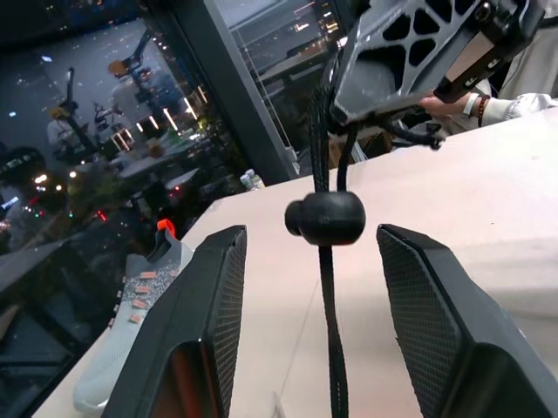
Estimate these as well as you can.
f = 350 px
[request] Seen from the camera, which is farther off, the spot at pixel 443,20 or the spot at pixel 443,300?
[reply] The spot at pixel 443,20.
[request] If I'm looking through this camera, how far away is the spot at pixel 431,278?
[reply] 7.2 cm.
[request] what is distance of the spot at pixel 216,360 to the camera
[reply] 6.4 cm.
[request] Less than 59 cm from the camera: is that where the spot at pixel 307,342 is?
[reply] Yes.
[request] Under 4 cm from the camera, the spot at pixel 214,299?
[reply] No.
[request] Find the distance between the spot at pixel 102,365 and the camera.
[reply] 41.0 cm.
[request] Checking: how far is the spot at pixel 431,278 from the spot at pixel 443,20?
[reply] 8.4 cm.
